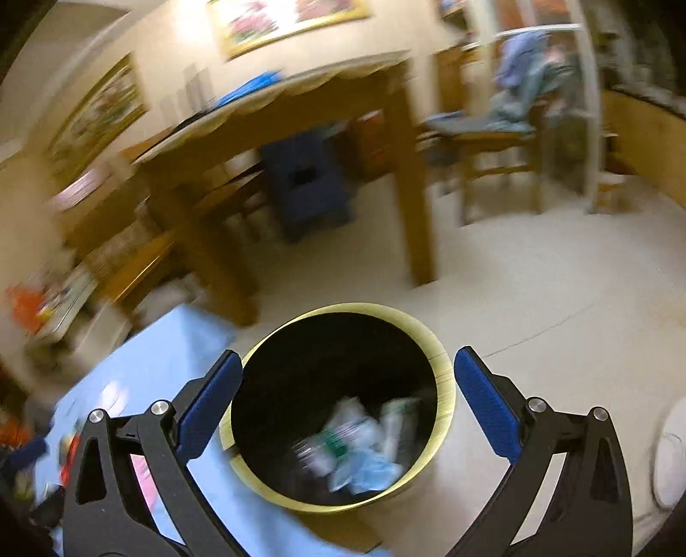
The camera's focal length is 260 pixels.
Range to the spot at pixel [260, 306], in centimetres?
110.8 cm

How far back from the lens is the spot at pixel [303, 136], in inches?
45.8 in

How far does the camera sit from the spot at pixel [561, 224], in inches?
37.1 in

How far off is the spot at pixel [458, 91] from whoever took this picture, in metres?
1.243 m

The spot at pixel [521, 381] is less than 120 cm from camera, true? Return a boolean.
true

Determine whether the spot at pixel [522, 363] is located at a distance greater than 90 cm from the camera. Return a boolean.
false

